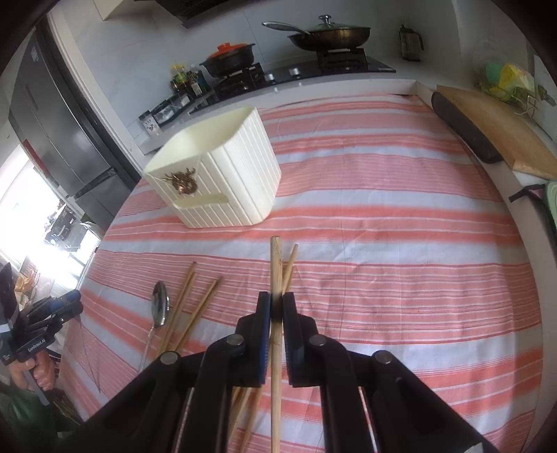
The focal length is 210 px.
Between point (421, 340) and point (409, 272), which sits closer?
point (421, 340)

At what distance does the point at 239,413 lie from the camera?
0.158 meters

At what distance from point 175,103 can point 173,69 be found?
30.6 centimetres

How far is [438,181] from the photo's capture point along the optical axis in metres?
0.235

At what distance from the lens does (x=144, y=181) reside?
0.558 meters

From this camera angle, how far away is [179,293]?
261 millimetres

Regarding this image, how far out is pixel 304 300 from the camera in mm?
213

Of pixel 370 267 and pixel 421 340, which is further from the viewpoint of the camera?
pixel 370 267

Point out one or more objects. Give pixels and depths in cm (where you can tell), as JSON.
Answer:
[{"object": "wooden cutting board", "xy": [498, 129]}, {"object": "holder", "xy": [223, 181], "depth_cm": 23.2}, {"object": "dark fridge", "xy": [59, 132]}]

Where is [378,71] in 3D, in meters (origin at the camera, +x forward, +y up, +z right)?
(0.451, 0.528, 0.325)

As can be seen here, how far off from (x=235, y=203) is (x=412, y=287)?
224mm

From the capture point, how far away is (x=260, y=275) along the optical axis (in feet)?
0.806

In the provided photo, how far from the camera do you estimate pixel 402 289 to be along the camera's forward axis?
182mm

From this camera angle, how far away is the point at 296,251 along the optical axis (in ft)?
0.817

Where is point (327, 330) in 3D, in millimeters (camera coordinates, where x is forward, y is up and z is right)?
(187, -85, 50)

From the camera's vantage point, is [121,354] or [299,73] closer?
[121,354]

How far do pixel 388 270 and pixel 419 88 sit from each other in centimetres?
54.5

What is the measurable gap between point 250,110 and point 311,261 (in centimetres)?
22.4
